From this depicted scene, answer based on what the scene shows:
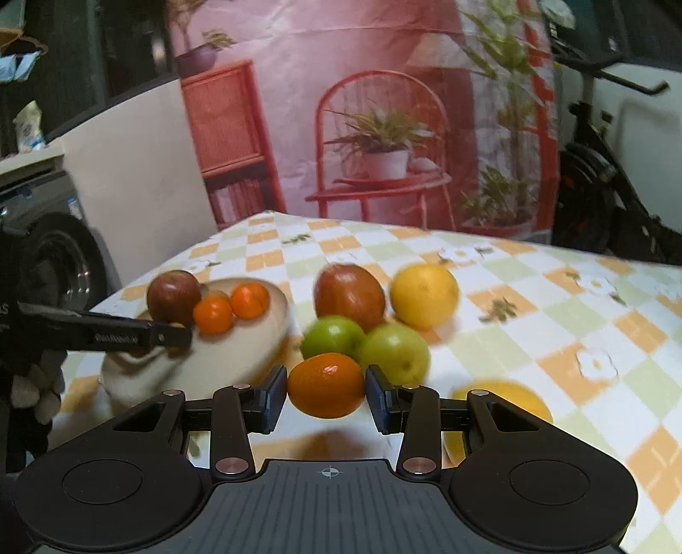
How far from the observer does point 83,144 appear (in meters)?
0.900

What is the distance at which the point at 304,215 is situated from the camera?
0.916m

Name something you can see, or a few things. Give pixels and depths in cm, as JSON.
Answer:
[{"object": "mandarin", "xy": [326, 386], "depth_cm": 14.0}, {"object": "large yellow citrus", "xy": [524, 397], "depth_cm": 12.8}]

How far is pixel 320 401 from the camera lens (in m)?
0.140

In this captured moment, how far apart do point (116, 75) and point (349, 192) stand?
3.979 ft

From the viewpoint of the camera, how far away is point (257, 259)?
46.3cm

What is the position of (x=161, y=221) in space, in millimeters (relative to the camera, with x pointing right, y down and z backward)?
(-666, -308, -1140)

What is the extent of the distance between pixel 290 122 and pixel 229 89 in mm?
197

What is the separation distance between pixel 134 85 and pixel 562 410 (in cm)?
160.5

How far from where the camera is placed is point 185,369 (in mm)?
263

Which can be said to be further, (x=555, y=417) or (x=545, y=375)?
(x=545, y=375)

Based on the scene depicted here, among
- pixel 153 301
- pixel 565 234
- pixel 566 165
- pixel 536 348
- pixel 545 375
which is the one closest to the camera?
pixel 545 375

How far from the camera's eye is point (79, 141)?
88.7cm

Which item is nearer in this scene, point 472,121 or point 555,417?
point 555,417

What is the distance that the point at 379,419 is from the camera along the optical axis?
0.342 ft

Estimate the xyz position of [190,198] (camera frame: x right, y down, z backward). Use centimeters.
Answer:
(-52.6, -38.5, -110.8)

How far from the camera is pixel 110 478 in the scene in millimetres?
43

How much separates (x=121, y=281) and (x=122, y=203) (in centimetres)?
36.6
